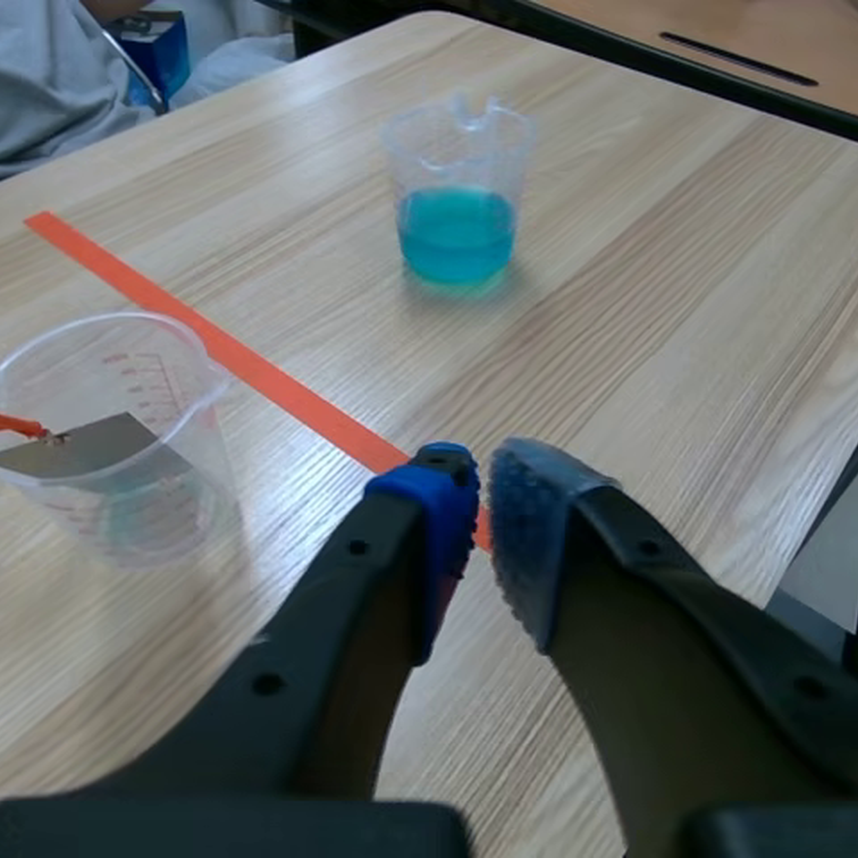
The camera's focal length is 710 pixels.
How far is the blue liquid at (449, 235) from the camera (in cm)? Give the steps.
Actual span ≈ 7.3 cm
Endpoints: (399, 235), (513, 235)
Apparent span = 513 - 399 = 114 px
Depth = focal length * actual span / apparent span = 710 * 7.3 / 114 = 45.5 cm
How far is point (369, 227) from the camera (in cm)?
50.6
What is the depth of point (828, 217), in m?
0.531
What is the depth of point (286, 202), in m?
0.524
